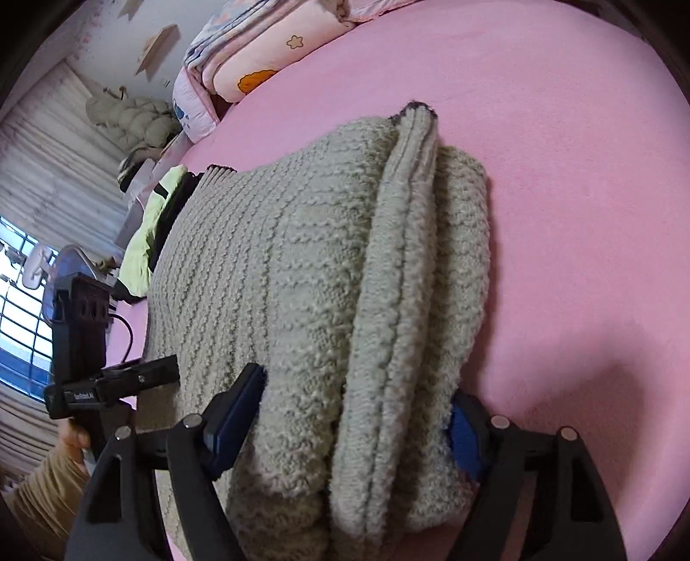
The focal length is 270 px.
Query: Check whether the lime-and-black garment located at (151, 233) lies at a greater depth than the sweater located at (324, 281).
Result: yes
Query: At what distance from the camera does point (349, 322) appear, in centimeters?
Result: 8cm
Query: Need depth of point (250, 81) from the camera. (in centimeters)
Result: 76cm
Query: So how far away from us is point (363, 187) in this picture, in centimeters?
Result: 9cm
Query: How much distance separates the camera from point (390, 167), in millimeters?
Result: 95mm
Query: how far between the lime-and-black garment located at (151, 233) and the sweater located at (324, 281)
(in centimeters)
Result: 50cm
